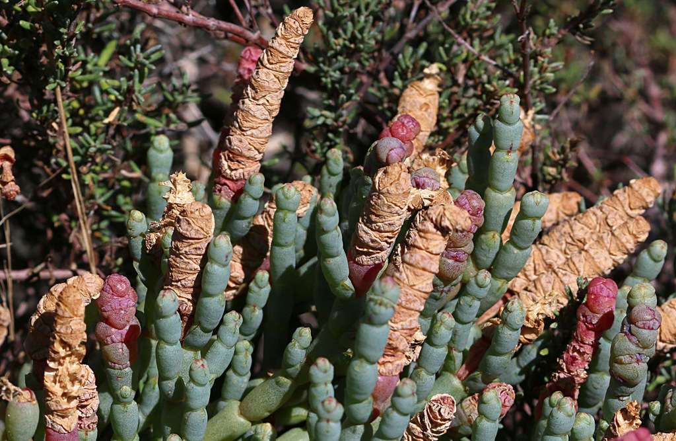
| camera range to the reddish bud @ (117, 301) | 18.8 cm. |
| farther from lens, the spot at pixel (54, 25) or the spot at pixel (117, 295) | The spot at pixel (54, 25). |
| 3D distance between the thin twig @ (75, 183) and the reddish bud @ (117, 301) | 6.6 cm. |
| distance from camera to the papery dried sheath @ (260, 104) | 20.6 cm. |
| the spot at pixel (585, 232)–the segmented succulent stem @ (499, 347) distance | 3.9 cm. |
